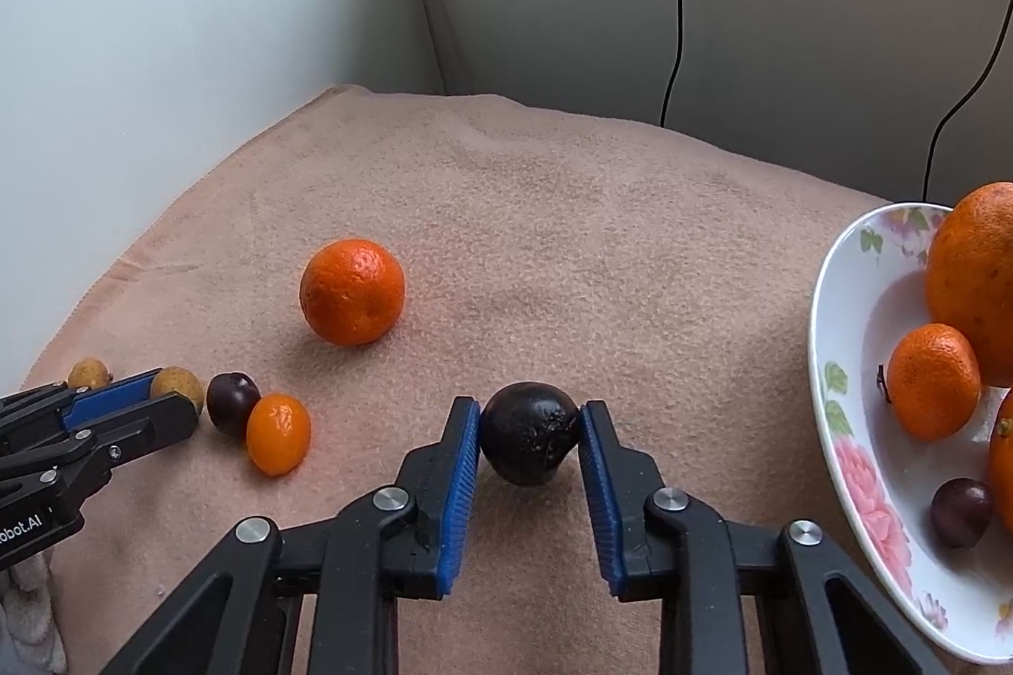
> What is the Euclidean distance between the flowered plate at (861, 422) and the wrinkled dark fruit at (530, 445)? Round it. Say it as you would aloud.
Ten centimetres.
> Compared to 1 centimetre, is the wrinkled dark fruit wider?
Yes.
